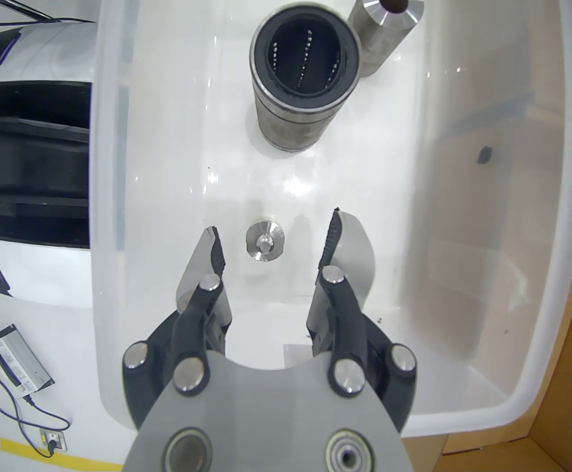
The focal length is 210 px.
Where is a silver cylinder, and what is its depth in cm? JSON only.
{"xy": [304, 49], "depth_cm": 10.6}
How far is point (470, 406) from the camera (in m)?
0.09
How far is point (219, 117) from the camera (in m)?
0.16
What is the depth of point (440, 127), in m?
0.15
